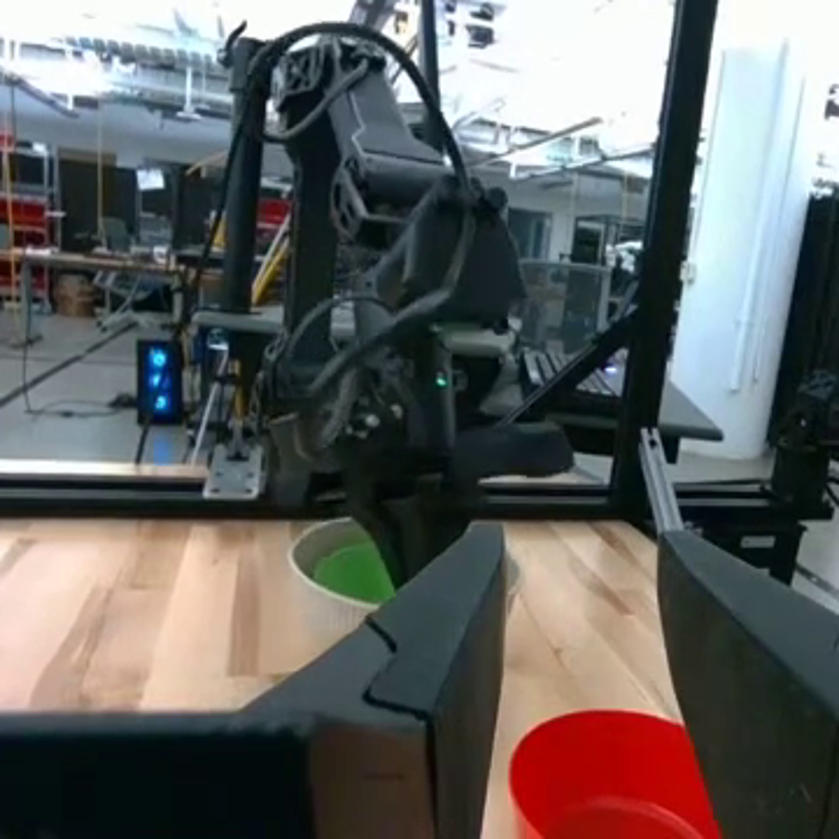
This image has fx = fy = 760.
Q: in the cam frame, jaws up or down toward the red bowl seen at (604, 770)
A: down
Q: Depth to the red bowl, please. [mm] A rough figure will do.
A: 383 millimeters
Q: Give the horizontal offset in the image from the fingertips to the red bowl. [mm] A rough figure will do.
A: right by 35 millimeters
